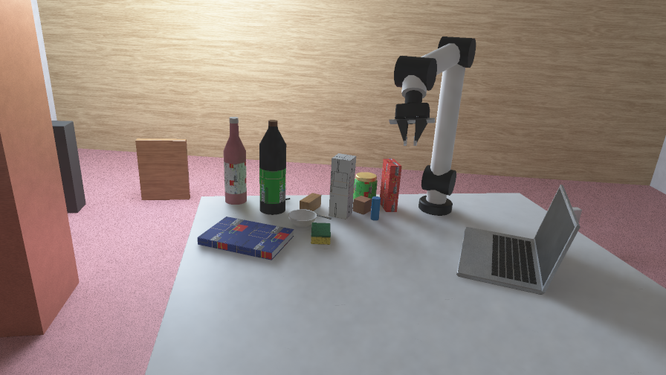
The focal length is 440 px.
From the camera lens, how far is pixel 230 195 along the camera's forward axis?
1.53m

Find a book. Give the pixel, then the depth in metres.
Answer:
(247,237), 1.264 metres

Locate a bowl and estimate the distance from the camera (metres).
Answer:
(302, 216), 1.446 metres

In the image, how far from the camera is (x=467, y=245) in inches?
51.79

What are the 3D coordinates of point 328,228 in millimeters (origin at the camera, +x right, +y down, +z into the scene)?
(-15, 125, 1330)

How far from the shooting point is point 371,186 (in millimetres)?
1576

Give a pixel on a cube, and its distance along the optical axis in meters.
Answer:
[362, 204], 1.509 meters

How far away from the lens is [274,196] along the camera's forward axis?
1457 mm

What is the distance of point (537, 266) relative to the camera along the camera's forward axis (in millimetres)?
1214

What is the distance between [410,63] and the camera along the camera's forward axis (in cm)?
123.6

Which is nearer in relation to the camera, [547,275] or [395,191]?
[547,275]

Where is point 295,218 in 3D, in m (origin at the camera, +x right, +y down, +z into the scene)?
(-0.123, 0.101, 1.435)

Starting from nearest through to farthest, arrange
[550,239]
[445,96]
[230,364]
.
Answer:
1. [230,364]
2. [550,239]
3. [445,96]

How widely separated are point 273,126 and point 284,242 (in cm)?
37.9

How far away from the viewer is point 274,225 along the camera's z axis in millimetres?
1405

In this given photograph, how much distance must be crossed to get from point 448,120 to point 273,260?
0.73 meters

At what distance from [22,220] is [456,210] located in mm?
1755

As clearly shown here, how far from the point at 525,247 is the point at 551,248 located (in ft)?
0.54

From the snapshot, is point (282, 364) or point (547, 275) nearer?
point (282, 364)

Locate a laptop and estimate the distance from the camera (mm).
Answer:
[521,252], 1287 mm

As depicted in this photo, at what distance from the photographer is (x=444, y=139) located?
57.88 inches
